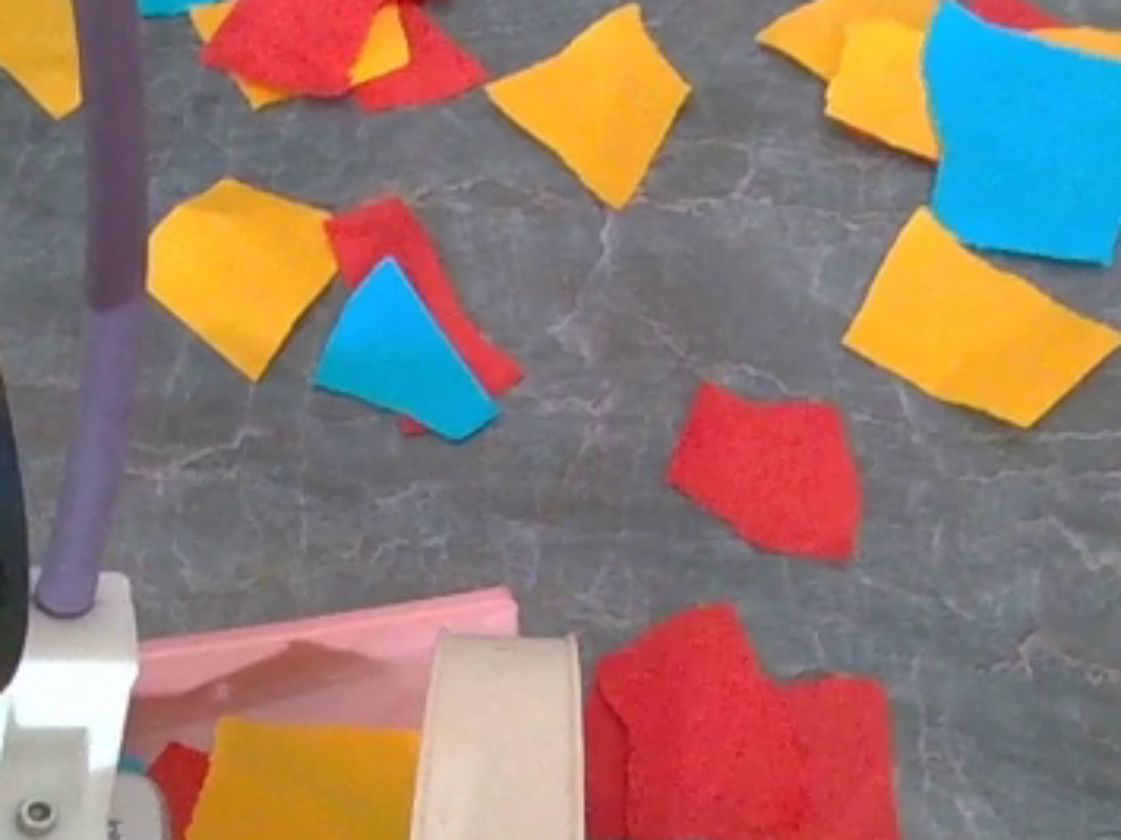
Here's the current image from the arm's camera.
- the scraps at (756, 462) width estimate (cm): 4.3
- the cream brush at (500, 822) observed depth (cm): 16.0
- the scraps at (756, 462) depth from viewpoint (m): 0.287
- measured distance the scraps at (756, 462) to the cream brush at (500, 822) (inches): 5.9
